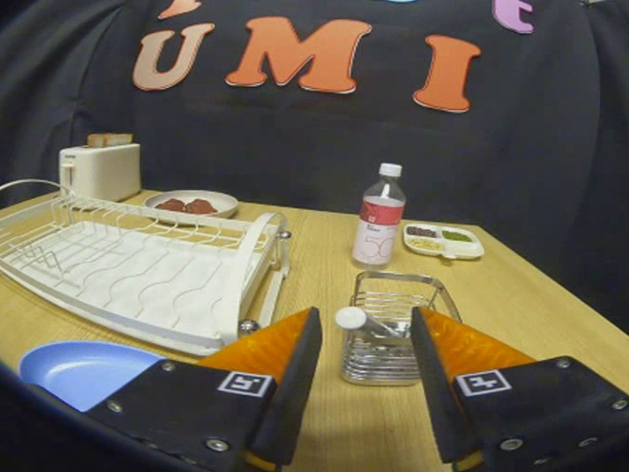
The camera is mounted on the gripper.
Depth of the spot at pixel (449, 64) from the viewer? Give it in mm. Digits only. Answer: 514
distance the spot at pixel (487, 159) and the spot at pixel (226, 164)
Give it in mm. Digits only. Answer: 801
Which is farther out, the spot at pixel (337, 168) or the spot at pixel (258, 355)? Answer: spot at pixel (337, 168)
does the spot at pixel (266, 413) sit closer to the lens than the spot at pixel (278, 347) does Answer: yes
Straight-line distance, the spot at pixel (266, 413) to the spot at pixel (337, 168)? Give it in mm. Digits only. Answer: 646
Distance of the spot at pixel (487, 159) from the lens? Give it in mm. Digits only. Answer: 585
